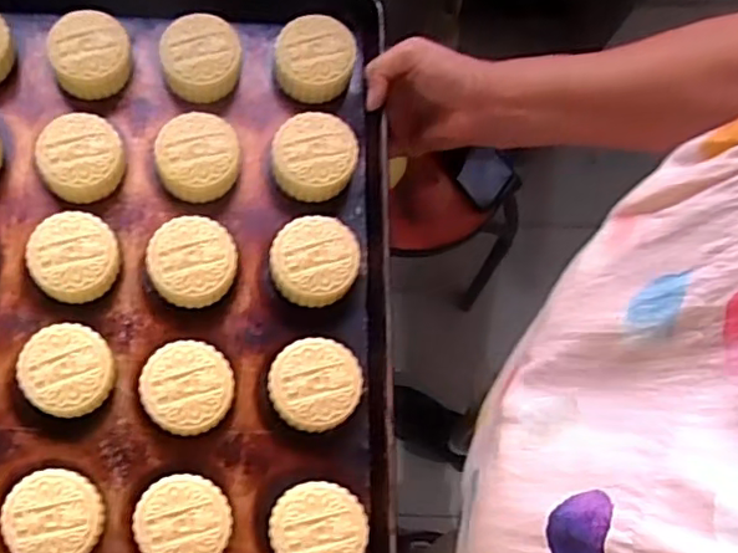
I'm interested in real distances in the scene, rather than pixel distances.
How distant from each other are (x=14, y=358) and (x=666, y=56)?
497 millimetres

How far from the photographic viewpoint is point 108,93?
0.566 m

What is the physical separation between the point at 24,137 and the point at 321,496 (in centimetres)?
36.9

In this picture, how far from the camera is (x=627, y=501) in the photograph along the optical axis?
27.8 centimetres

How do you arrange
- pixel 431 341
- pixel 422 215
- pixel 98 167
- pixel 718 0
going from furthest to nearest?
pixel 431 341 > pixel 718 0 > pixel 422 215 > pixel 98 167

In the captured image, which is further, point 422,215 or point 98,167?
point 422,215

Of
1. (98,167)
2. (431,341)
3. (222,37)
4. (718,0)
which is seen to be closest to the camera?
(98,167)

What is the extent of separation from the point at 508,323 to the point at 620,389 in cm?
126.6

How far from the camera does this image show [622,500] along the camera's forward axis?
0.280m

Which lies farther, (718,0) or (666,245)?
(718,0)

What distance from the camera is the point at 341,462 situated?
515mm

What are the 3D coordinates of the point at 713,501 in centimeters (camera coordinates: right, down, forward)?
(10.9, 7.5, 24.5)

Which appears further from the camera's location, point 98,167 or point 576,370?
point 98,167

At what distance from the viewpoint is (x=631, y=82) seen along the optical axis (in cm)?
51.8

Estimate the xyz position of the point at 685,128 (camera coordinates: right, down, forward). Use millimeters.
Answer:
(198, -92, 509)

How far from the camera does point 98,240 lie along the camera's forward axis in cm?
50.2

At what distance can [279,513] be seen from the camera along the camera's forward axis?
1.546ft

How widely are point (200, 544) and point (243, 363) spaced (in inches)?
5.49

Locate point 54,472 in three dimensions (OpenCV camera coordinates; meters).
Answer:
(-0.218, 0.137, 0.444)

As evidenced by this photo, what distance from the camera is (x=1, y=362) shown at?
0.482 m

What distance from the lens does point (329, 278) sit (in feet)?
1.749

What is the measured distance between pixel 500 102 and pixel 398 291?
946 mm

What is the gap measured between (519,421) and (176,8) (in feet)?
1.463
